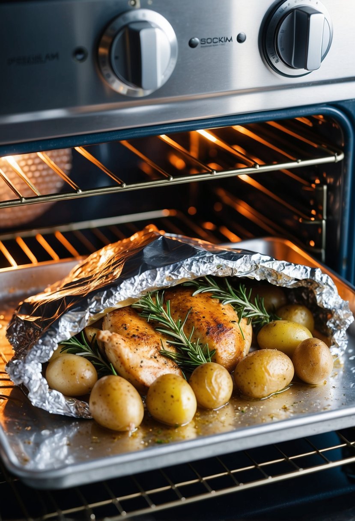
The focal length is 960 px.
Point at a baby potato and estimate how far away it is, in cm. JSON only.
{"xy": [263, 373], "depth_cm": 79.3}
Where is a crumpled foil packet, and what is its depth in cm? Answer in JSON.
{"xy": [128, 285], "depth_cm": 80.1}
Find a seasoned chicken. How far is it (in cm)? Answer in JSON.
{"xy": [135, 347], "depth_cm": 79.8}
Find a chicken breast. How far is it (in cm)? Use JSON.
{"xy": [212, 324], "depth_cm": 82.5}
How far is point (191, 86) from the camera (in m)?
0.778
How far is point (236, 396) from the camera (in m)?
0.806
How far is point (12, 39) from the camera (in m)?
0.712
